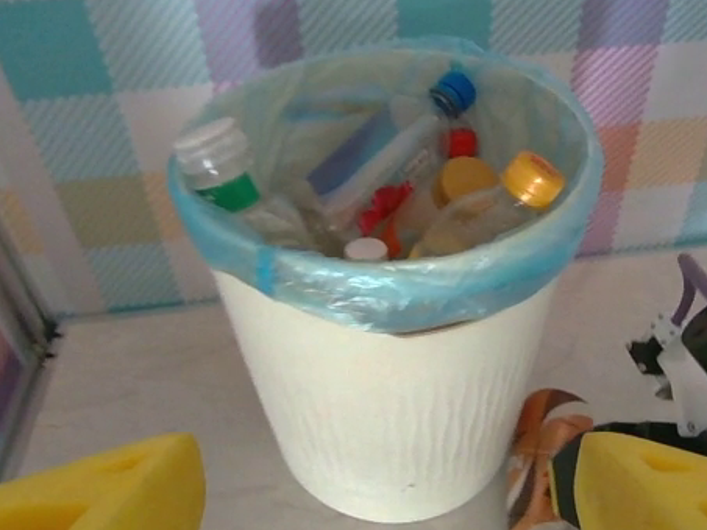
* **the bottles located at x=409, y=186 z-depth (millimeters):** 433
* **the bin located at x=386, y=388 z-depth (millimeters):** 365
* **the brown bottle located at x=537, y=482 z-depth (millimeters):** 466
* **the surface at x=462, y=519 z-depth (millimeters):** 501
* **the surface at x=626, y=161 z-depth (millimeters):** 668
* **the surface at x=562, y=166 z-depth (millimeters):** 380
